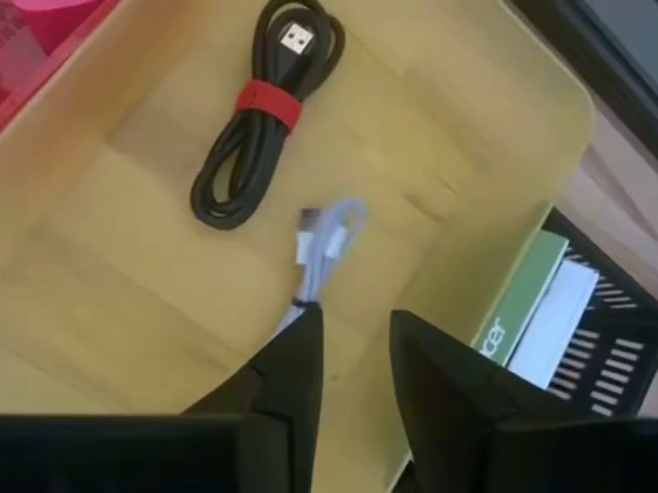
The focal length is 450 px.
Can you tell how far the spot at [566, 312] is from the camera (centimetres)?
20.3 centimetres.
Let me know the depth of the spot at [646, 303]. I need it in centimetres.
24.6 centimetres.
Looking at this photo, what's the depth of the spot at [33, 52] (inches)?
7.6 inches.
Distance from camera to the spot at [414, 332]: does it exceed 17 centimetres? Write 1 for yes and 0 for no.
0
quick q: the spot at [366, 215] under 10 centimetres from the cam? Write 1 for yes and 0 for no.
0
